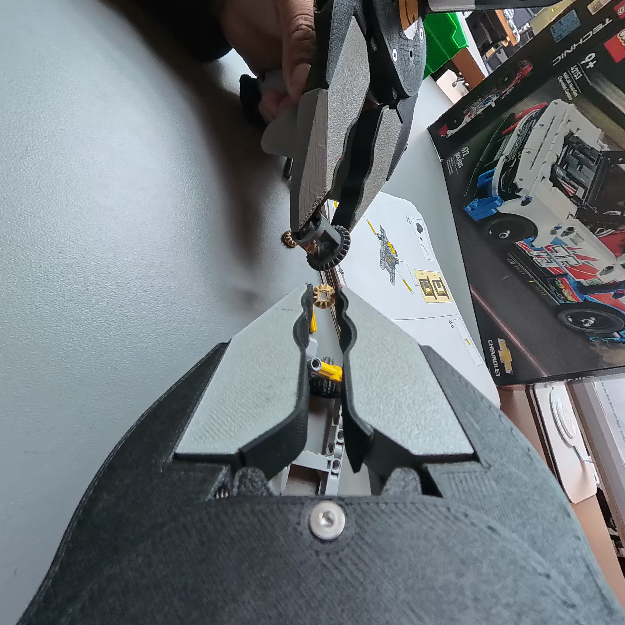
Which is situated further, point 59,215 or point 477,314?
point 477,314

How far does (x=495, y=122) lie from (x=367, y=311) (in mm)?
498

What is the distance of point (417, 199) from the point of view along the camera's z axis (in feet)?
1.280

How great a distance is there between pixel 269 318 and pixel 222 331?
6.7 cm

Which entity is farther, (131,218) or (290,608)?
(131,218)

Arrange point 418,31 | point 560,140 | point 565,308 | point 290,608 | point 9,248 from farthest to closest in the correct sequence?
point 560,140
point 565,308
point 418,31
point 9,248
point 290,608

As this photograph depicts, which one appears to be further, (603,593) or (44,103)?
(44,103)

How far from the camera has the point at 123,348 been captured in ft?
0.447

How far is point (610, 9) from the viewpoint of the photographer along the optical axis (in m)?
0.338

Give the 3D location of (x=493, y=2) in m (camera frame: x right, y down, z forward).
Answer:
(0.097, -0.165, 0.155)

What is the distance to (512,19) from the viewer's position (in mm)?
2515

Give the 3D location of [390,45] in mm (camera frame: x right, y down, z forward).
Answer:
(43, -146, 162)

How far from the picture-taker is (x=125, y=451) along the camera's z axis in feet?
0.215

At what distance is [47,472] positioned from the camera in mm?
109

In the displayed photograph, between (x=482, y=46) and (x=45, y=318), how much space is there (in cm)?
377.7

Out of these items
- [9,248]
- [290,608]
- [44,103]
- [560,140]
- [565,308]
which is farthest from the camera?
[560,140]

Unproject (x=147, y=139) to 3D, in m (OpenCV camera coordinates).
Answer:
(-0.095, -0.100, 0.178)

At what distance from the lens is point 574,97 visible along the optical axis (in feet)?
1.162

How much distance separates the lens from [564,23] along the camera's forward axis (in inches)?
14.58

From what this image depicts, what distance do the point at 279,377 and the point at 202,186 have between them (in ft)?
0.515

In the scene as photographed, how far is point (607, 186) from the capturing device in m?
0.309

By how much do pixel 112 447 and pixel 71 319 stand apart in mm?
55

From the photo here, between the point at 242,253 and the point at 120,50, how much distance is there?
5.55 inches
